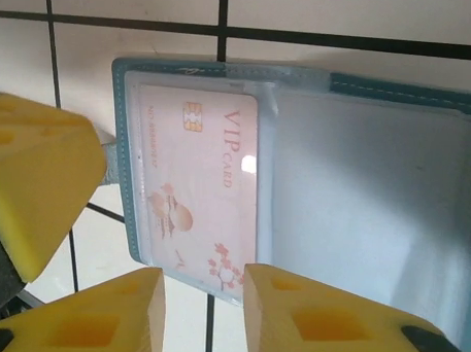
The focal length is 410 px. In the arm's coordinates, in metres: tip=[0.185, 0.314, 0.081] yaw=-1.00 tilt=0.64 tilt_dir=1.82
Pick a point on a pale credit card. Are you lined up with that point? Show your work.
Pale credit card: pixel (198, 135)
Going straight down, the gripper lands at: (305, 194)
Error right in the picture ~ -0.045 m
Error up in the picture ~ 0.016 m
Picture right, in the arm's axes = (cos(yaw), sin(yaw)) = (cos(-1.00), sin(-1.00)) = (0.540, -0.841)
Picture up, in the arm's axes = (-sin(yaw), cos(yaw)) = (0.841, 0.540)
Move = error right * picture right + error up * picture up = -0.045 * (0.540, -0.841) + 0.016 * (0.841, 0.540) = (-0.011, 0.046) m
New position = tip + move = (0.185, 0.314) + (-0.011, 0.046) = (0.174, 0.360) m
Distance to move = sqrt((-0.011)**2 + 0.046**2) = 0.047 m
Lined up (within 0.02 m)? 0.047 >= 0.02, so no
